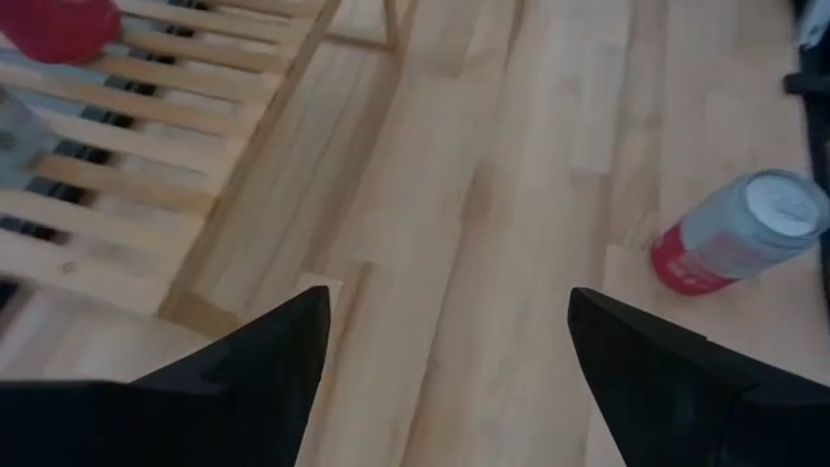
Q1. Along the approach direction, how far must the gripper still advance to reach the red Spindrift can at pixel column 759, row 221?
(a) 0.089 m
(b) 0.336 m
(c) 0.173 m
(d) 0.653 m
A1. (c)

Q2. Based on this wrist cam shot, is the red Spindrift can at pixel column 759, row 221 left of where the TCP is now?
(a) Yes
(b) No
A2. (b)

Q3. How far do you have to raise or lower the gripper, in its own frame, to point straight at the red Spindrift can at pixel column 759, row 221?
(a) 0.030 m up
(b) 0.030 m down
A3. (b)

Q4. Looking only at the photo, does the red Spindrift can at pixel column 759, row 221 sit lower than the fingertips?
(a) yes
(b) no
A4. (b)

